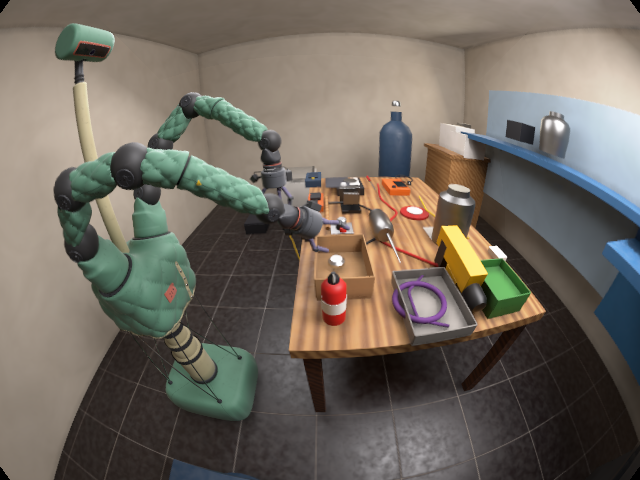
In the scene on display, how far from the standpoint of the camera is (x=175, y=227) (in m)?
2.556

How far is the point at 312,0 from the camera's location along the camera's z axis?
145.0 centimetres

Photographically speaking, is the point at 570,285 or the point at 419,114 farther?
the point at 419,114

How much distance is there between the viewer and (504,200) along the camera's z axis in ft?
6.006

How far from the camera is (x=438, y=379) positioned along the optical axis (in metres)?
1.150

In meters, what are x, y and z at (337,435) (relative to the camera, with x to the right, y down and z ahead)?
(0.092, 1.023, 0.938)

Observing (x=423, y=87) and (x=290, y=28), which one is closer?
(x=290, y=28)

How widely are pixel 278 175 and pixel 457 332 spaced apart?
0.754m

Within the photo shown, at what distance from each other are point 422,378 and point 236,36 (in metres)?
4.098

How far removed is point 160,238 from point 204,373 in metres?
0.749

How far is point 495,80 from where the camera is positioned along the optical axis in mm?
1996

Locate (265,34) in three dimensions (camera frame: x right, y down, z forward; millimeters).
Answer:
(-748, -2819, 2315)

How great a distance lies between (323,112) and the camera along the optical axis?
3.115 m

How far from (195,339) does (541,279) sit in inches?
121.16

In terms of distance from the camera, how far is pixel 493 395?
95.2 cm

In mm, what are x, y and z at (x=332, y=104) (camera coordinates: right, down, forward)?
(182, -1972, 3049)

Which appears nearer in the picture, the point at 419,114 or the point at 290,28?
the point at 290,28

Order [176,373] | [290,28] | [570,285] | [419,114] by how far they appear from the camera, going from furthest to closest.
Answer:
1. [419,114]
2. [290,28]
3. [570,285]
4. [176,373]

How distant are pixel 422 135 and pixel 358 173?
1.227 meters

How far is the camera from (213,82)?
279.7 centimetres

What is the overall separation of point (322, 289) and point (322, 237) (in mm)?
377

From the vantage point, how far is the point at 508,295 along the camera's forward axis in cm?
66.4

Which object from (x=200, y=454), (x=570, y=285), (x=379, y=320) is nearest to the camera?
(x=379, y=320)
